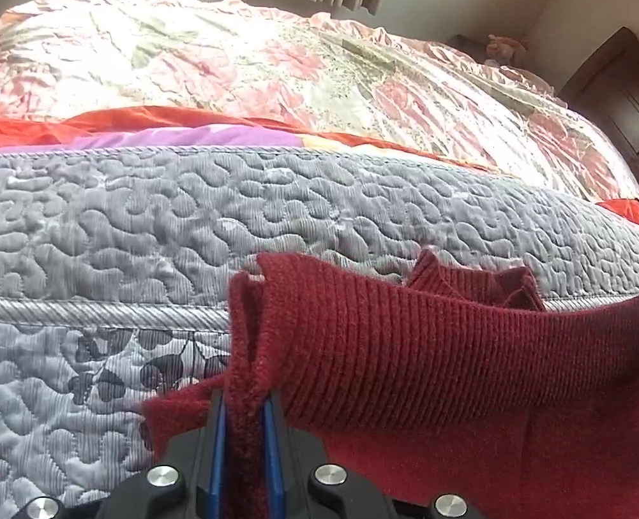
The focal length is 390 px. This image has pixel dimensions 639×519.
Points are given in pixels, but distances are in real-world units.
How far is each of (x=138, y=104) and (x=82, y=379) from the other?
0.593 metres

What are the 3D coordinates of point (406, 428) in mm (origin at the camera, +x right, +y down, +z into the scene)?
(46, 82, 179)

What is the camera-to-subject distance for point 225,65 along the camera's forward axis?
2.533 ft

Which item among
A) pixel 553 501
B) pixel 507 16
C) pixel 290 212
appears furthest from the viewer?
pixel 507 16

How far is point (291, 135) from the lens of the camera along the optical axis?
1.225 ft

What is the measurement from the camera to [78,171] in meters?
0.265

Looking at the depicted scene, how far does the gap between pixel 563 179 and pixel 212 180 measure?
105.7 centimetres

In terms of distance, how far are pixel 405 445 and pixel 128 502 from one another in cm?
15.1

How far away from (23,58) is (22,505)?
0.887m

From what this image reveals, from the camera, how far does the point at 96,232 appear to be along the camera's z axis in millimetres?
234

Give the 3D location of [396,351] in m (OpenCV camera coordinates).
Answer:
(0.034, 0.039, 0.165)

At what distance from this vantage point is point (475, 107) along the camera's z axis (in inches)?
39.84

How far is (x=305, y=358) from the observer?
0.476 feet

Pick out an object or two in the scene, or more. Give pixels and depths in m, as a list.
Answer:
- grey quilt (2, 325): 0.185 m

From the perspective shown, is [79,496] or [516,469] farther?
[516,469]

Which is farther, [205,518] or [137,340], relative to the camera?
[137,340]

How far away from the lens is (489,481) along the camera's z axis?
0.192m

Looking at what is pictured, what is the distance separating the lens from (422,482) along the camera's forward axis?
17.6 cm
